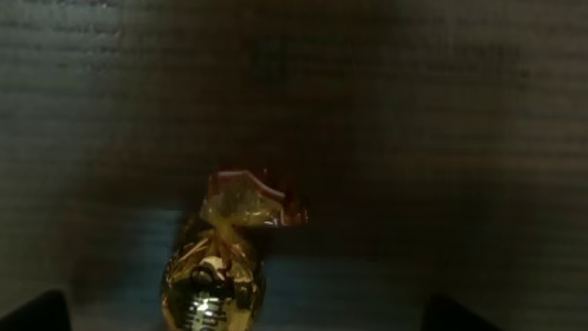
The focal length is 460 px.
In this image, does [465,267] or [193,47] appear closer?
[193,47]

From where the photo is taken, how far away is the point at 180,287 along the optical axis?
0.086 meters

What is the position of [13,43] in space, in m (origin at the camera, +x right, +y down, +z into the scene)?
(-0.053, -0.023, 0.080)

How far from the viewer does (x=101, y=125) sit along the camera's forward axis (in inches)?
3.45

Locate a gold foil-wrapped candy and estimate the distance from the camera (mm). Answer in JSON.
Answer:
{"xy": [212, 277], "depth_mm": 85}

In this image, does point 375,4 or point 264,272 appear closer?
point 375,4

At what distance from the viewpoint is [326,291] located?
4.21 inches

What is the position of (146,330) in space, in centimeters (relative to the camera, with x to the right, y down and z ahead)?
(-3.6, 4.0, 10.8)

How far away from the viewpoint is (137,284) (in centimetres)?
10.2

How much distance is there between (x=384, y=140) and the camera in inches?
3.68

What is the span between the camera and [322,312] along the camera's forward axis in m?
0.109

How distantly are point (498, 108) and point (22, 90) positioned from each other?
0.306 feet

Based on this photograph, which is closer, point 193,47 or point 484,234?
point 193,47

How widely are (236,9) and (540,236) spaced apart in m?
0.081

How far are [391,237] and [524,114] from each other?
3.6 cm

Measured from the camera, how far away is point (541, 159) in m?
0.098

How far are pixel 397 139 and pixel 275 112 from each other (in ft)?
0.083

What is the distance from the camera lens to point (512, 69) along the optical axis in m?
0.090
